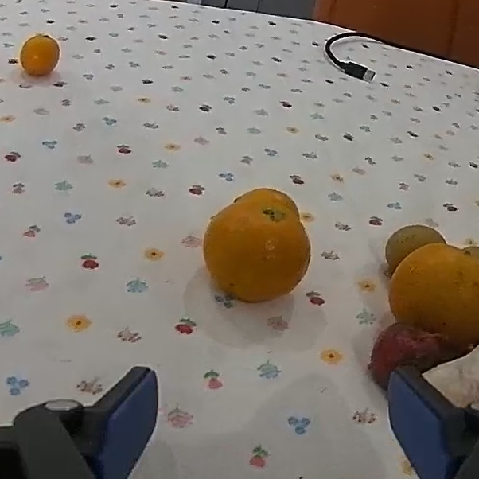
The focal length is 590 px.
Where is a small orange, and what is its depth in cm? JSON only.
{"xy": [253, 247], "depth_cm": 20.0}
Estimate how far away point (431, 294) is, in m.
0.203
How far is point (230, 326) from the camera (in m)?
0.204
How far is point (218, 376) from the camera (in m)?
0.184
